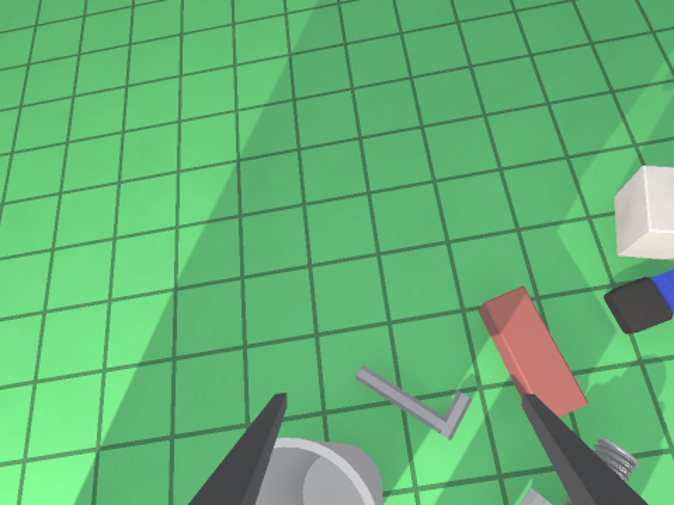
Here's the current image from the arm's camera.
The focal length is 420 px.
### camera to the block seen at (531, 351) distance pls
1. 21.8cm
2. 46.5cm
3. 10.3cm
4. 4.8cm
1

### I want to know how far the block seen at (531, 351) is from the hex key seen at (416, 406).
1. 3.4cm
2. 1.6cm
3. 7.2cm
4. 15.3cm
3

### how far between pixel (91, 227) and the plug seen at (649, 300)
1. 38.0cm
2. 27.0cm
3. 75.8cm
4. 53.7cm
1

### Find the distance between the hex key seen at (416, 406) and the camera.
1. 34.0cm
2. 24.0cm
2

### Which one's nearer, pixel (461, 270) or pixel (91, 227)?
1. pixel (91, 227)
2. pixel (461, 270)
2

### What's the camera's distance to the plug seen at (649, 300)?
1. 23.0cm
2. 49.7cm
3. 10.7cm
1

